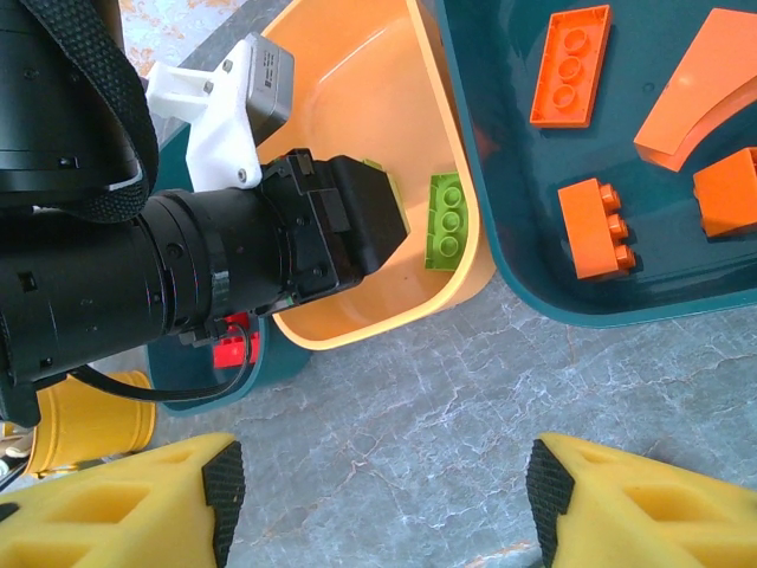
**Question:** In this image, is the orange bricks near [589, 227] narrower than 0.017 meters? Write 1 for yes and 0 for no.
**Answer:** 0

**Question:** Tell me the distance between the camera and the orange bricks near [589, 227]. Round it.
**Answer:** ~0.23 meters

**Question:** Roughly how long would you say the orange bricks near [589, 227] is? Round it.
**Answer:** ~0.05 meters

